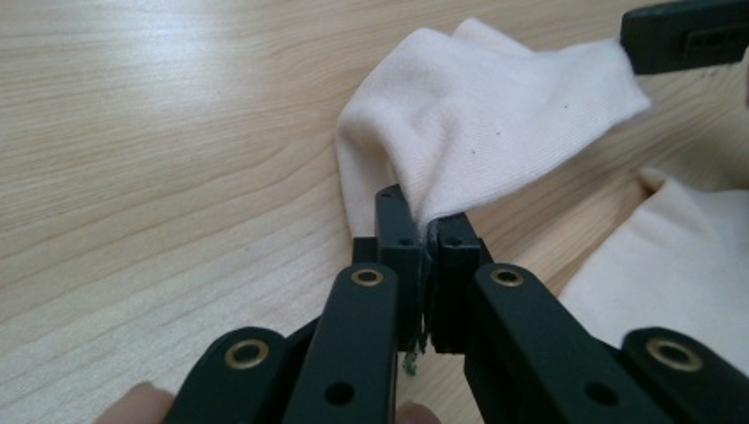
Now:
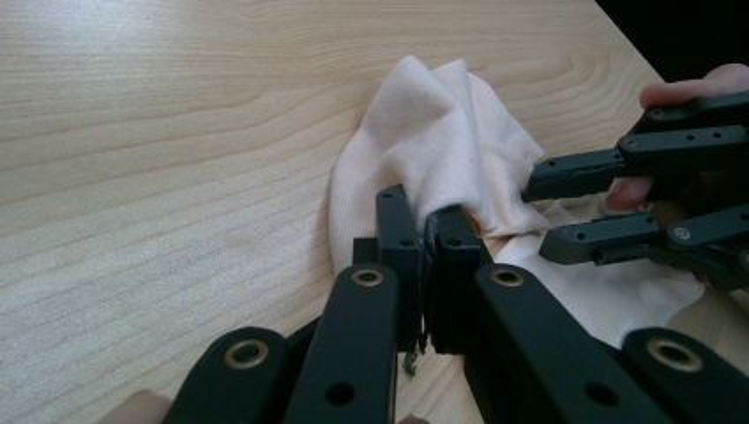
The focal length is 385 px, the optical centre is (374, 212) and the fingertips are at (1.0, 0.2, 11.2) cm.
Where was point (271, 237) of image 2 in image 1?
[300, 301]
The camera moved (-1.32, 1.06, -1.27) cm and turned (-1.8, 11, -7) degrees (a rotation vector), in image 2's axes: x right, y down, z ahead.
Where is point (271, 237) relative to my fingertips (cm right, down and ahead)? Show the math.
Match in image 1: (300, 301)
Lens distortion: small
Without the rotation = (300, 301) rotated by (1.8, -11, 7) degrees = (210, 278)
Shift in x = 210 − 271 = -61 px
Pixels from centre = 210 − 374 = -164 px
Depth = (focal length × move right − pixels from centre × move ahead) / shift = (385 × (-1.32) − (-164) × (-1.27)) / (-61) = (-508.2 − 208.28) / (-61) = -716.48 / (-61) = 11.7 cm
Right of the camera = (x − centre x) × depth / focal length = (271 − 374) × 11.7 / 385 = -3.1 cm
Down from the camera = (y − centre y) × depth / focal length = (237 − 212) × 11.7 / 385 = 0.8 cm
From the fingertips = (right, down, depth) − fingertips = (-3.1, 0.8, 11.7) − (1.0, 0.2, 11.2) = (-4.1, 0.6, 0.5) cm
If I closed now, would that point be between the fingertips? maybe
